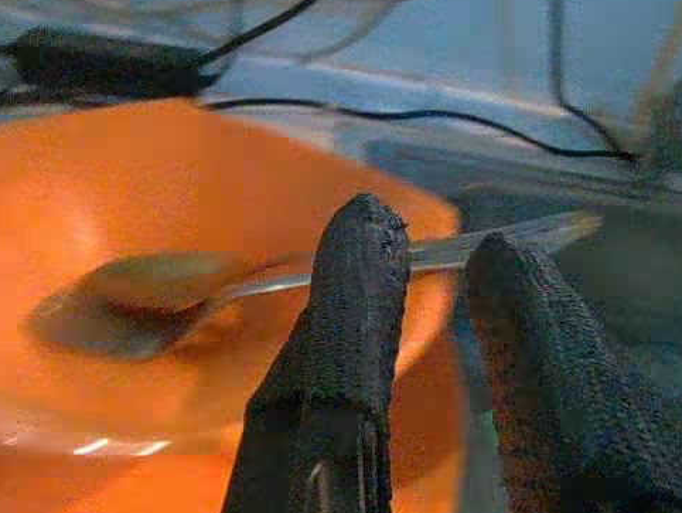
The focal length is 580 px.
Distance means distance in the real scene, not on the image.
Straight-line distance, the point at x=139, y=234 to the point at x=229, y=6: eleven inches.
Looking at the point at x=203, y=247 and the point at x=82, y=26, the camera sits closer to the point at x=203, y=247.
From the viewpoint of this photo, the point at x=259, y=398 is three inches away.
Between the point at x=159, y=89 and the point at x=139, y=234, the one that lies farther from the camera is the point at x=159, y=89.
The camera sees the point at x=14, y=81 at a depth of seventeen inches.
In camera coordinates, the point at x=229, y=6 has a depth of eighteen inches.
